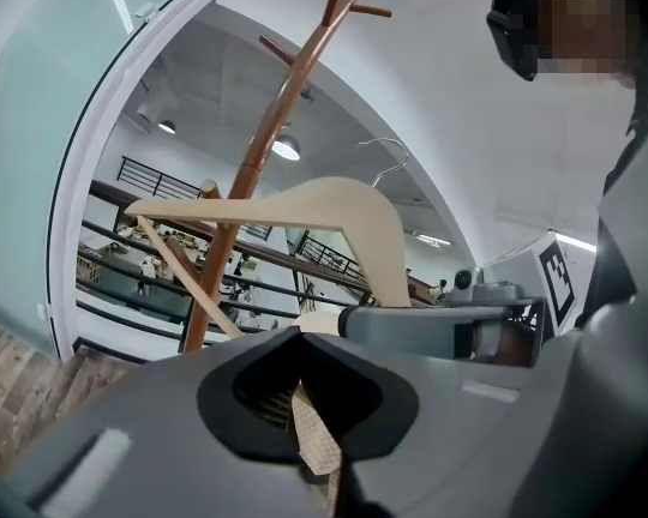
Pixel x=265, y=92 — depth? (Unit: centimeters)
roughly 286.5 cm
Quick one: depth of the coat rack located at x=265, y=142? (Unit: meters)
roughly 0.217 m
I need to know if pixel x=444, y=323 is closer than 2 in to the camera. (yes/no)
no
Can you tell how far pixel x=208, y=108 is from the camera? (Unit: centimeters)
roughly 366.4 cm
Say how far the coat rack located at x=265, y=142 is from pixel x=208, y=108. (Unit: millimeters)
roughly 6429 mm
